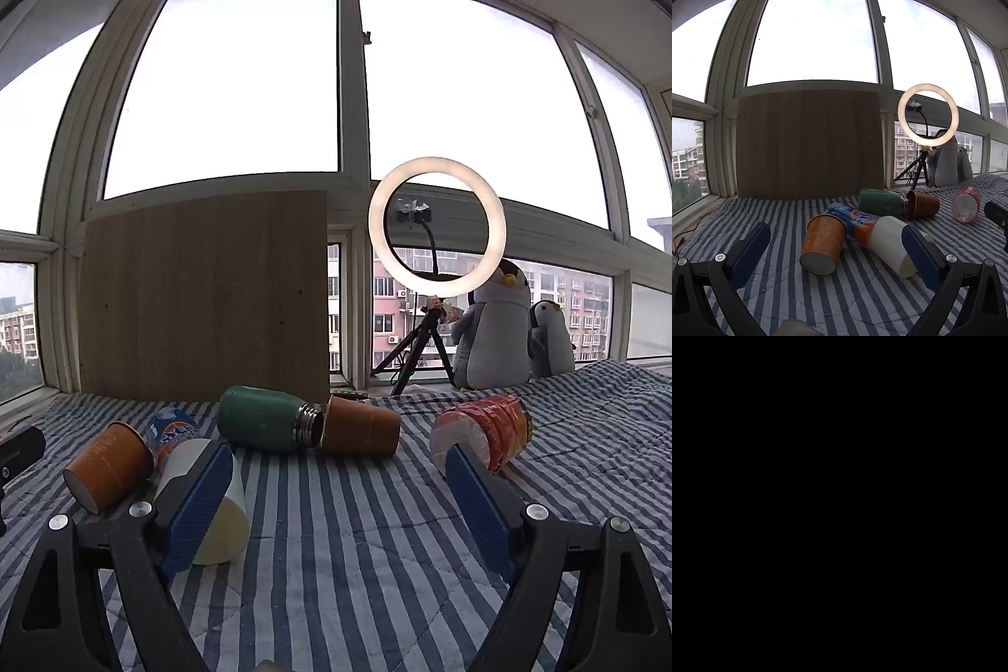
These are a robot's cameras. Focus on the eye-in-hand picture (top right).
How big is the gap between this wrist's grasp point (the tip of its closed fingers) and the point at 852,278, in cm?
14.0

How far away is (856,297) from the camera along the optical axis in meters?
0.157

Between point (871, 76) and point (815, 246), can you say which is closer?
point (815, 246)

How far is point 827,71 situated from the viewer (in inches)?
23.54

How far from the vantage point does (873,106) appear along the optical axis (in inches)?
22.94

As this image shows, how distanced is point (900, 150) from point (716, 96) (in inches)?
34.45

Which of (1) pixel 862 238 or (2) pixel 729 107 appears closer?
(1) pixel 862 238

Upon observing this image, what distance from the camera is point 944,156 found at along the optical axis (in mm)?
650

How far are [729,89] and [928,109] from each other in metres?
0.905

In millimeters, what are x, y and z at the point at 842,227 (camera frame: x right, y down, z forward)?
(4, 101, 260)

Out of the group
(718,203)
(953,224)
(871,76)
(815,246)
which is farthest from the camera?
(871,76)

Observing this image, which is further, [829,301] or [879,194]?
[879,194]

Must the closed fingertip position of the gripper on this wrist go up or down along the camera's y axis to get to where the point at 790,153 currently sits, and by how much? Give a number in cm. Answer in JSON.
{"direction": "up", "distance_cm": 9.3}

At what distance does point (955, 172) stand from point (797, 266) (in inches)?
31.32

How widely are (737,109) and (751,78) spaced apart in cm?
16.1

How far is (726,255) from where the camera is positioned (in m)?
0.060

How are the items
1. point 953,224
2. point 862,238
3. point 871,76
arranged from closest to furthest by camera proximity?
point 862,238, point 953,224, point 871,76

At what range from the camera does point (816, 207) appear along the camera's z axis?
1.493 feet

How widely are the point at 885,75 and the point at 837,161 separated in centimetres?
45.5

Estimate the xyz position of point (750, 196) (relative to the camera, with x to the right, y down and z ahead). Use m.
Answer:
(-0.331, 0.103, 0.515)

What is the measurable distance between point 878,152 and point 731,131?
616 mm

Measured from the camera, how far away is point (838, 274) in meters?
0.203

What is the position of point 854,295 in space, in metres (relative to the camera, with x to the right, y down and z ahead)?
(0.021, 0.169, 0.161)

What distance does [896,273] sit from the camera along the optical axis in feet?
0.600

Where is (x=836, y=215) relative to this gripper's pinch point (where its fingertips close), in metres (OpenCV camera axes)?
(-0.003, 0.052, 0.177)

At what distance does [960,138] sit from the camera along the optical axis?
2.634 feet

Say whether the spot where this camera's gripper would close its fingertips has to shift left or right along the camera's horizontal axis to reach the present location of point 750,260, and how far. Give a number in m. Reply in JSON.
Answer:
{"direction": "left", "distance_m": 0.050}
